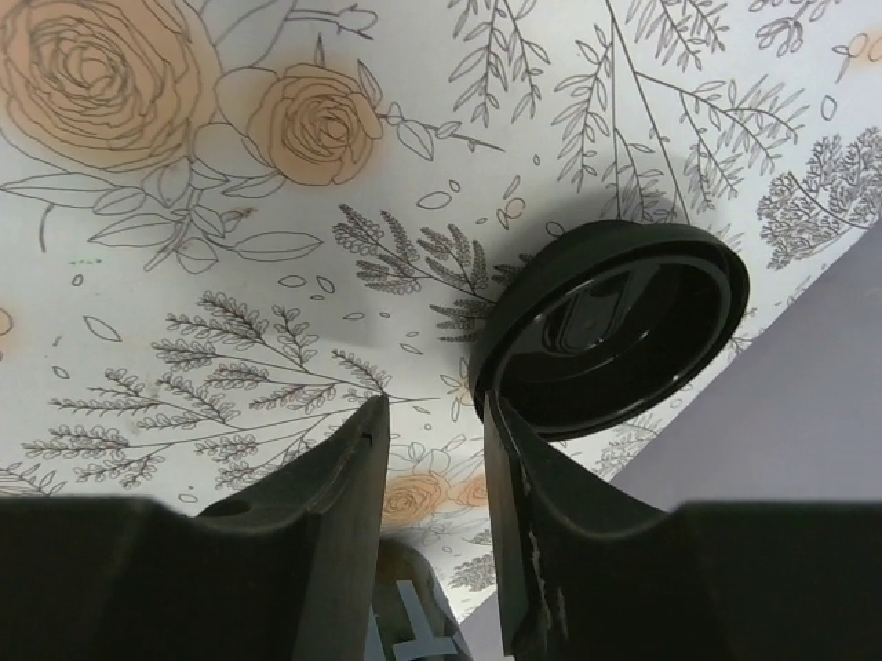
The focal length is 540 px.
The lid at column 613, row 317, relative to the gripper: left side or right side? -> right
